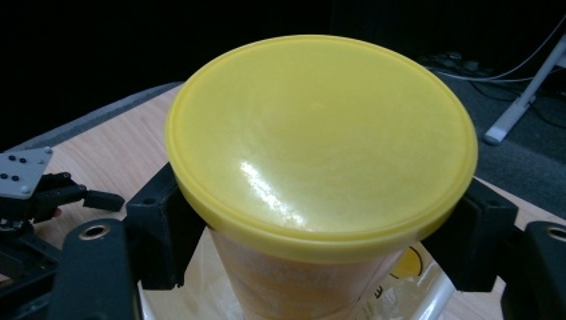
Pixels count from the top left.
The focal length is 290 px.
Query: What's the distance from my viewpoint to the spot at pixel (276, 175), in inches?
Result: Around 2.5in
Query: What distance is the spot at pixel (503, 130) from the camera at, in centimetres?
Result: Around 130.5cm
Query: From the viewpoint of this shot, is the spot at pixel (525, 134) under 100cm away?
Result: No
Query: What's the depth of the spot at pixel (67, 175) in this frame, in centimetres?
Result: Around 32.4cm
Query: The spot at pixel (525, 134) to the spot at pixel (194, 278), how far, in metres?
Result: Around 1.623m
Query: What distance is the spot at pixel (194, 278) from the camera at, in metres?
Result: Around 0.288m
